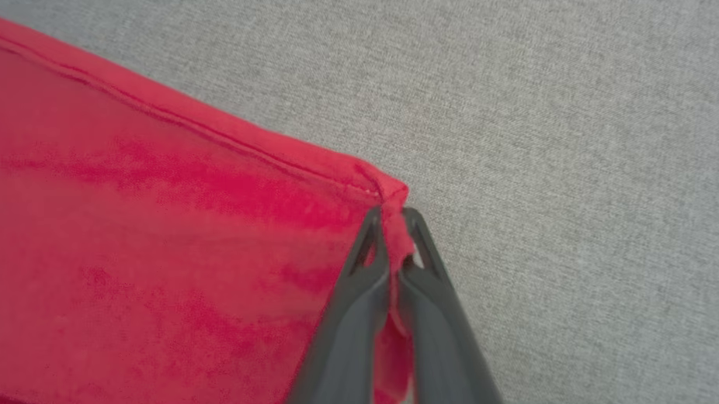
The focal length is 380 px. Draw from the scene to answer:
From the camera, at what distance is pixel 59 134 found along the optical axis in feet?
0.516

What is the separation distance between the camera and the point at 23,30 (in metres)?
0.163

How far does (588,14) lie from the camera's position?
0.167 m

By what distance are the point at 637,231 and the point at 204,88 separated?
188mm

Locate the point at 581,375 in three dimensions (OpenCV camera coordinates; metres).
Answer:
(0.084, 0.066, 0.142)

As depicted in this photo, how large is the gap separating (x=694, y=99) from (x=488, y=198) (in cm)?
10.8

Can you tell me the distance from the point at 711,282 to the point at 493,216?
9.3 cm

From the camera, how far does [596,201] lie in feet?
0.495

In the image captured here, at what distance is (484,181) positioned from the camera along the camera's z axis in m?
0.153

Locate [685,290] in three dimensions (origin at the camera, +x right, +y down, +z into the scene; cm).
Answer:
(13.0, 3.6, 14.6)

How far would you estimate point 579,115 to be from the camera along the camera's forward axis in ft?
0.515

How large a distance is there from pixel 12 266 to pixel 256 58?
124mm

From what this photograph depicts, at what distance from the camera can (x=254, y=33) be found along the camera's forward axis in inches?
6.47

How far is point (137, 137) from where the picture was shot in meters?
0.157

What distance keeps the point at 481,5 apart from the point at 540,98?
0.051 m

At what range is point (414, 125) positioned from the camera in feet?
0.514

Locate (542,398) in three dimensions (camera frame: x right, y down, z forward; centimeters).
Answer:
(6.8, 7.4, 14.2)

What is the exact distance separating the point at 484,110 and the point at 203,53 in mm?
122
